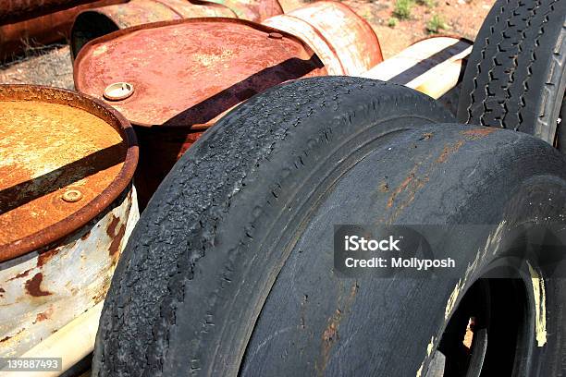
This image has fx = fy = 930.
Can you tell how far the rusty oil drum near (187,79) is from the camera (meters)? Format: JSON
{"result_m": 2.15}

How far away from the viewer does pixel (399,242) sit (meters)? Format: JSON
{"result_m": 1.36}

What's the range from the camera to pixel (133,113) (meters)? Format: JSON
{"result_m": 2.03}

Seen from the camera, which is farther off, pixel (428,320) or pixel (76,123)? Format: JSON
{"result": "pixel (76,123)"}

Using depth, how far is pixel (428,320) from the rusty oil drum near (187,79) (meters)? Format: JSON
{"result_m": 1.02}

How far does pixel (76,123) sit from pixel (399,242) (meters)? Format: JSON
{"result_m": 0.80}

